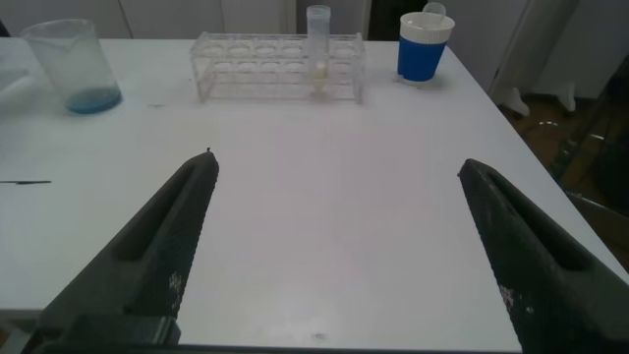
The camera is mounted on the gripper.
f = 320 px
[request] I need to know which of the rack at (255, 68) and the surface at (340, 252) is farther from the camera.
[reply] the rack at (255, 68)
[request] How much distance separates the camera from the surface at (247, 309) in cm?
[reply] 24.8 centimetres
[request] What's the depth to the surface at (89, 30) in cm?
[reply] 40.1 centimetres
[request] Does the camera see the surface at (496, 28) at a greater distance than the surface at (152, 85)? Reply YES or NO.
[reply] YES
[request] Give me the depth of the surface at (497, 189). (Unit: cm)
[reply] 10.0 centimetres
[request] what is distance of the surface at (316, 304) to the camera
(Unit: cm)
[reply] 25.1 centimetres
[request] For the log: distance between the surface at (496, 28) and the rack at (255, 68) in cm?
[reply] 139.2 centimetres
